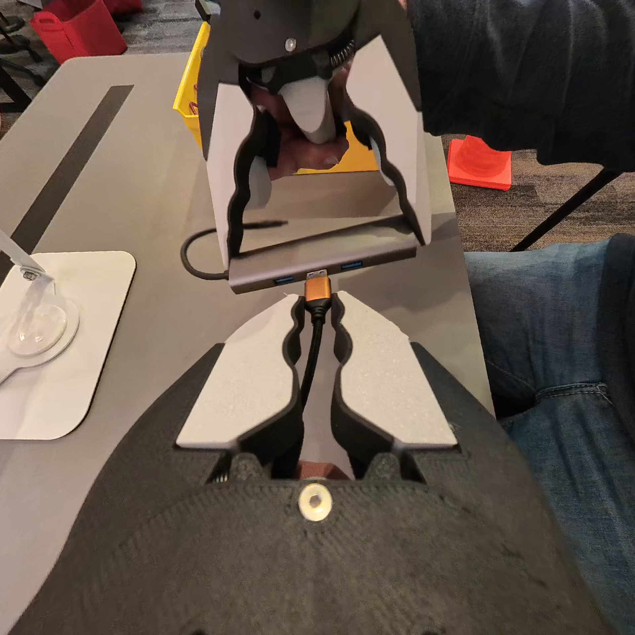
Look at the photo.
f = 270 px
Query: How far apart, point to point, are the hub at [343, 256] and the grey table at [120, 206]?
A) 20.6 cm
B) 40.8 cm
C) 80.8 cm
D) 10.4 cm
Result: B) 40.8 cm
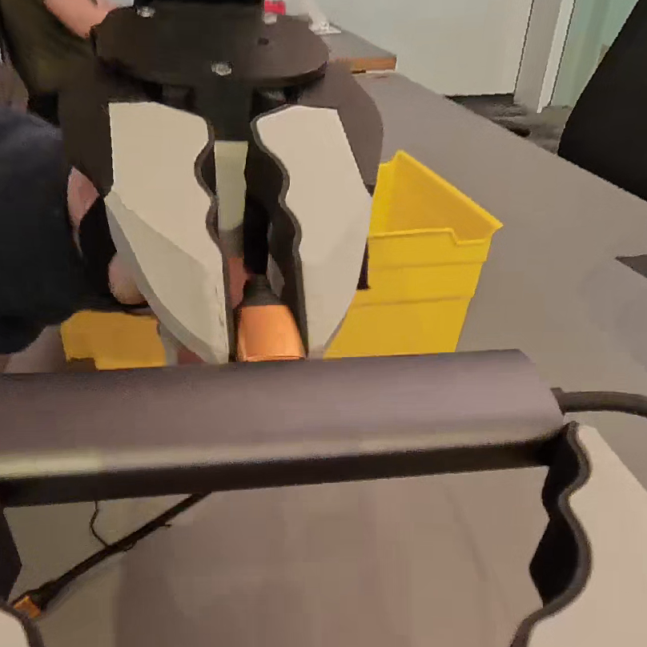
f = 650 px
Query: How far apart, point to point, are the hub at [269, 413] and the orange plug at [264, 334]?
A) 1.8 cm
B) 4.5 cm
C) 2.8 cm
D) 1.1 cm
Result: C) 2.8 cm
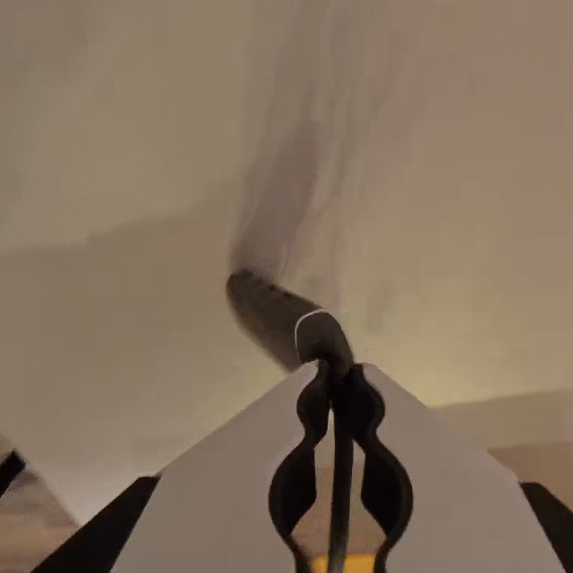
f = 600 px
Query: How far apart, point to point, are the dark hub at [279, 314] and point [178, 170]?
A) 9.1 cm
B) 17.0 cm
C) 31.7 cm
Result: A) 9.1 cm
